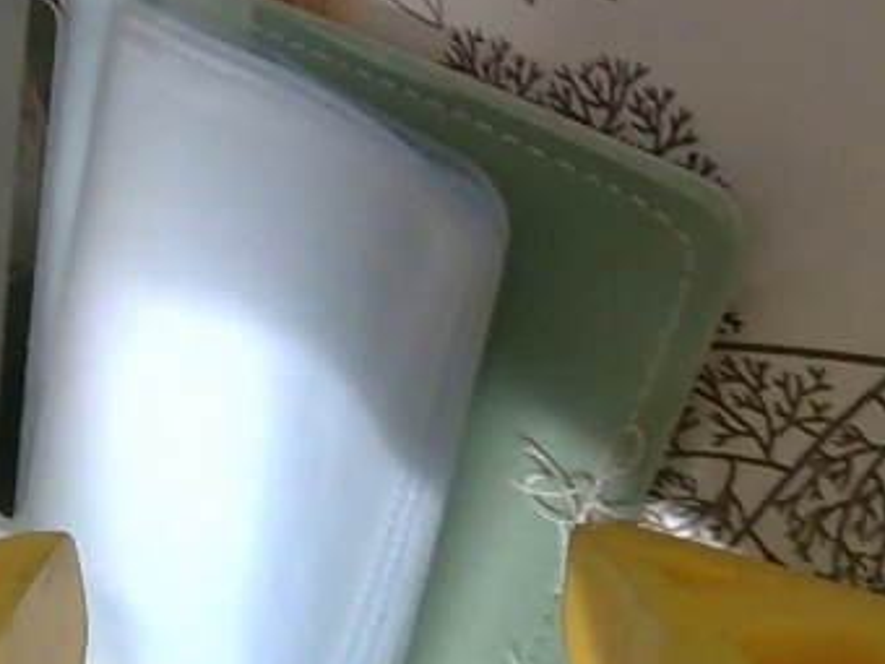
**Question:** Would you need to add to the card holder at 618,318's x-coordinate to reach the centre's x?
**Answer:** No.

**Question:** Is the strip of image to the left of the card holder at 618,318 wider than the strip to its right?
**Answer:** Yes.

